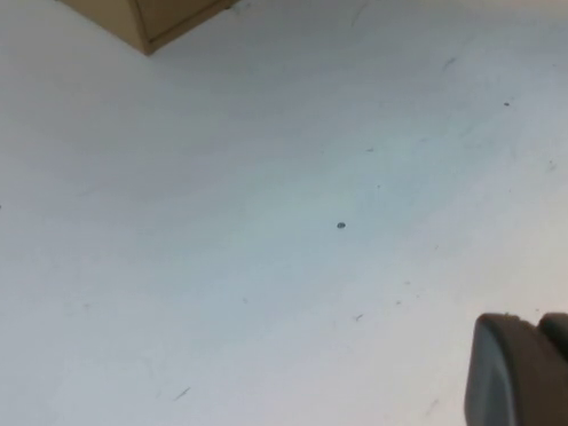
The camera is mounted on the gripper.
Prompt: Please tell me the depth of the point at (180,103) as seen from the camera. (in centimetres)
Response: 33.5 centimetres

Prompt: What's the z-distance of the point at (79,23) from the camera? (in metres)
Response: 0.392 metres

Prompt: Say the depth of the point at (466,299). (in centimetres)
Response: 24.8 centimetres

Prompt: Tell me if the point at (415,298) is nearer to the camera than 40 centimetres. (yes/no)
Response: yes

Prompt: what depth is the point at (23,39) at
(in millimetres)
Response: 386 millimetres

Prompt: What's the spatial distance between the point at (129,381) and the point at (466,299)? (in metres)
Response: 0.121 metres

